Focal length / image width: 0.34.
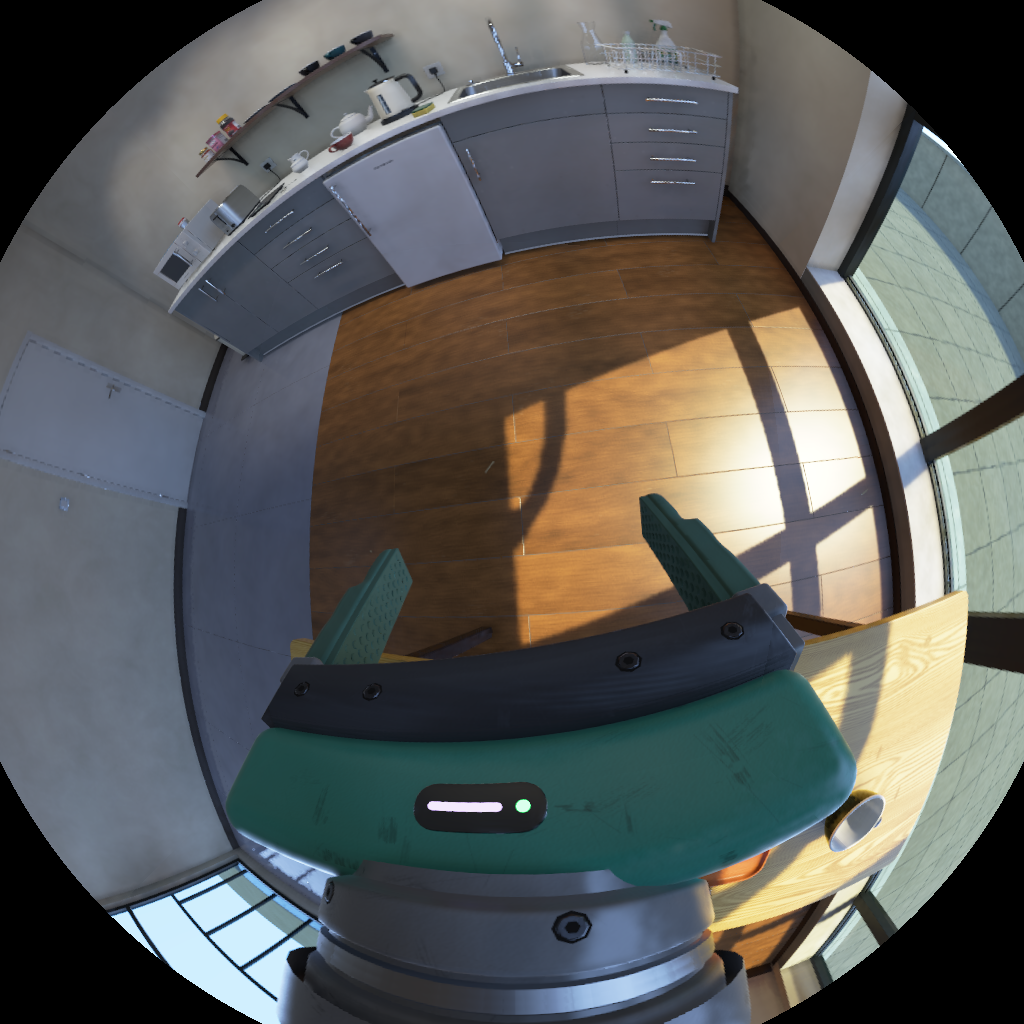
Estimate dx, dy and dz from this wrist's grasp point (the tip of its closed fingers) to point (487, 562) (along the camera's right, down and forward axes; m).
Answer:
(-0.090, 0.165, 1.051)

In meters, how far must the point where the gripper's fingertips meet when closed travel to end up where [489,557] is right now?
1.065

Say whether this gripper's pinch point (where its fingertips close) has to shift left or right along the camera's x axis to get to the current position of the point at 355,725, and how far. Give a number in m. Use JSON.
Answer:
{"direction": "left", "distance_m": 0.033}

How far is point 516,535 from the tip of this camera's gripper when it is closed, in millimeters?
1041

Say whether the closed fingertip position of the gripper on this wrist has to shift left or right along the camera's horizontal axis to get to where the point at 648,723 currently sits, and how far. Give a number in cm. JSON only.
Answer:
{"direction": "right", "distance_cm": 1.7}

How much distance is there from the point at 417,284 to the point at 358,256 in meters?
0.372

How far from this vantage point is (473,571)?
121.1cm

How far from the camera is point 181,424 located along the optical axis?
193.2 centimetres

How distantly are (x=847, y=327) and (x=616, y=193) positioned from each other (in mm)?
1172

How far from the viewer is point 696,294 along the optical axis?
1.151 metres

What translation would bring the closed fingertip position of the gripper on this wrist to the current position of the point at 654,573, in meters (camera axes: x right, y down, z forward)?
(0.461, 0.187, 0.890)

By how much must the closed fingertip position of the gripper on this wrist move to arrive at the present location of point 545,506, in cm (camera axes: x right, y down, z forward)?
(11.2, -3.3, 102.9)

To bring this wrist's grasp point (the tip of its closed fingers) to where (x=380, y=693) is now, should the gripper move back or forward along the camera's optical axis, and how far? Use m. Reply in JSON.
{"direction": "back", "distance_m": 0.093}

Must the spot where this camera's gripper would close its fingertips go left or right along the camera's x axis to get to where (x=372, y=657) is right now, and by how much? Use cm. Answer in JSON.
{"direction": "left", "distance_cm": 5.3}

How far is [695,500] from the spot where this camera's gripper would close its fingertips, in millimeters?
1082

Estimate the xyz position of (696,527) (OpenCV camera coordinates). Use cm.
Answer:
(6.4, 0.5, 10.7)

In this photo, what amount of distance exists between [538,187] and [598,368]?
2.935 ft

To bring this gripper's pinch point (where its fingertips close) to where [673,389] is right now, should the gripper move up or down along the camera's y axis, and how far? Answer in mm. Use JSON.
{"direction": "up", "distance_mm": 468}

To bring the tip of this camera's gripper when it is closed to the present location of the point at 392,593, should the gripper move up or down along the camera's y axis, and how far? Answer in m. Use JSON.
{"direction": "down", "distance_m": 0.021}

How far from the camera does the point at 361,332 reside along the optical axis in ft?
5.372
